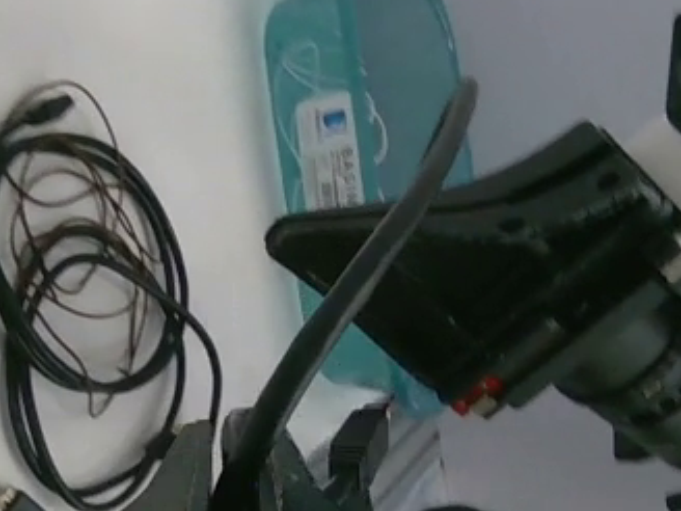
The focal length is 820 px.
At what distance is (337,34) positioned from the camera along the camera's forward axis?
0.59m

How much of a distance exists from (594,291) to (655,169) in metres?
0.05

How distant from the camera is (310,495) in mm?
101

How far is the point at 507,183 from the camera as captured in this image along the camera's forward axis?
0.30 m

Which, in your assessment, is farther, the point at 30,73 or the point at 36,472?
the point at 30,73

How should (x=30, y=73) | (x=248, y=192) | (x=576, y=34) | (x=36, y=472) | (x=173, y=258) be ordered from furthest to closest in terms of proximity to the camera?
(x=576, y=34) > (x=248, y=192) > (x=173, y=258) > (x=30, y=73) > (x=36, y=472)

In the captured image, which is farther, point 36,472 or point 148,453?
point 148,453

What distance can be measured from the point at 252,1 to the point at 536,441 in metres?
0.51

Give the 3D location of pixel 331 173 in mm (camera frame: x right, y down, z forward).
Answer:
(-11, -57, 591)

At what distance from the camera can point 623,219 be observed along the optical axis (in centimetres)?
28.3

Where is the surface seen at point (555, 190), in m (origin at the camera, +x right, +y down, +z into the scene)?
(0.072, -0.022, 0.296)

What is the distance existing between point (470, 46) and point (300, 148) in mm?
282

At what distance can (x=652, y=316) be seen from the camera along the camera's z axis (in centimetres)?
29.7

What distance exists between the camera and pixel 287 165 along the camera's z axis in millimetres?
615

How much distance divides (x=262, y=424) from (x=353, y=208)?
0.18 meters

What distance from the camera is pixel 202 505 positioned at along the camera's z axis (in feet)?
0.32

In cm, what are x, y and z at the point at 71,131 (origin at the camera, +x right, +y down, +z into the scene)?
(-14.2, -6.5, 41.7)

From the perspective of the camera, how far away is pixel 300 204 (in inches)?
24.03

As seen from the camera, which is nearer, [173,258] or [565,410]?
[173,258]

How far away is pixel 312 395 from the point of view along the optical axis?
0.62 meters

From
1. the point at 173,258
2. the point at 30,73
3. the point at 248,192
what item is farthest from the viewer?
the point at 248,192

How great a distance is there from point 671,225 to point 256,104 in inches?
14.82

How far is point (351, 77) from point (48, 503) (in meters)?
0.35
